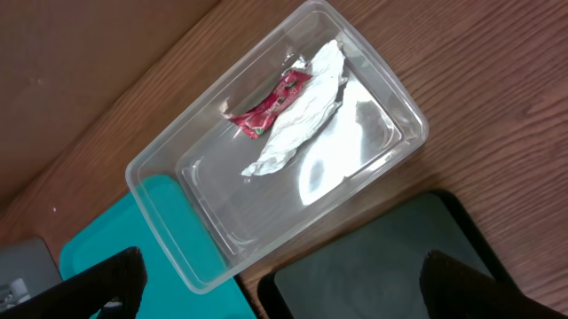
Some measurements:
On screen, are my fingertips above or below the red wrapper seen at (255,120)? The fingertips appear below the red wrapper seen at (255,120) in the image.
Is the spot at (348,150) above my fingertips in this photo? Yes.
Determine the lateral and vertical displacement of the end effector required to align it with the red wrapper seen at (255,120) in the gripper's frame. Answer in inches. It's 1.5 inches left and 1.7 inches down.
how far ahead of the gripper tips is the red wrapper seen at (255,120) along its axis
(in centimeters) About 30.2 centimeters.
